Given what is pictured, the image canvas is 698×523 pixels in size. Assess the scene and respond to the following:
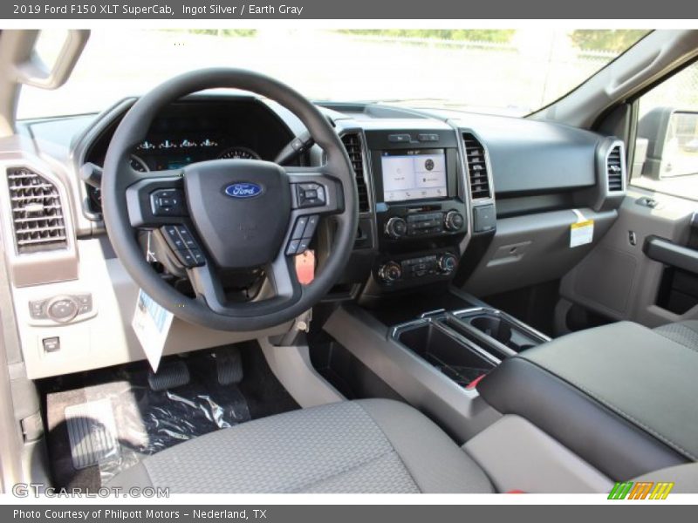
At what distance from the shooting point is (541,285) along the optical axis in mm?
2896

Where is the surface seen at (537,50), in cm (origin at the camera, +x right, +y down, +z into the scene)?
(159, -178, 494)

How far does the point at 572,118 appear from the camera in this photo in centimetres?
272

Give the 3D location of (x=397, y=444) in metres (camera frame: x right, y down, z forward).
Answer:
(0.10, 0.39, 1.24)

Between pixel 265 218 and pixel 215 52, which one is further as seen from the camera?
pixel 215 52

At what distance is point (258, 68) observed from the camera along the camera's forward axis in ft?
4.25

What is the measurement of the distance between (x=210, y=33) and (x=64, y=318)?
103 centimetres

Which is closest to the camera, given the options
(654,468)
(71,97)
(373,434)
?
(654,468)

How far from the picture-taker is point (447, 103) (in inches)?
107

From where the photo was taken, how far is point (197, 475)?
3.65 feet

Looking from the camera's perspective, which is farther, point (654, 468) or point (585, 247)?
point (585, 247)

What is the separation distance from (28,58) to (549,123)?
2110mm

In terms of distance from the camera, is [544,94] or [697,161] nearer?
[697,161]

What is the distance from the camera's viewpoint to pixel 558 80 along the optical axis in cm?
371

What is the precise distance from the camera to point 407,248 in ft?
6.61

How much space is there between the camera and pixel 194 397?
2.17m

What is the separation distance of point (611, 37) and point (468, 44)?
2990mm

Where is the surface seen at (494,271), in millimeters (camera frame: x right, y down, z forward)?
(605, 42, 2432)

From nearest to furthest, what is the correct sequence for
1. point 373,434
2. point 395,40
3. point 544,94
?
1. point 373,434
2. point 544,94
3. point 395,40

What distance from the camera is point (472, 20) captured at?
1517mm

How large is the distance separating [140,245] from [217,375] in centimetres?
113

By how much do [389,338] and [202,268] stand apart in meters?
0.77

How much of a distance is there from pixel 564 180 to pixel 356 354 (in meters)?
1.23
